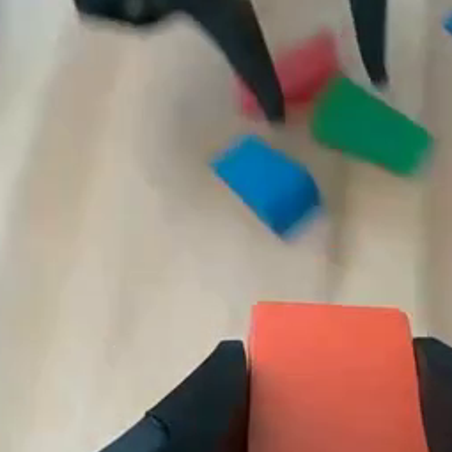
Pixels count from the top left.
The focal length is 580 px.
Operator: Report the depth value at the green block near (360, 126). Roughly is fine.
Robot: about 308 millimeters
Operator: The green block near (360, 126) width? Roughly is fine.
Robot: about 33 millimeters
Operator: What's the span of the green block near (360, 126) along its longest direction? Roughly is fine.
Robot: about 63 millimeters
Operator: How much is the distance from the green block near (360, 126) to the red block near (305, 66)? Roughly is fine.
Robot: about 48 millimeters
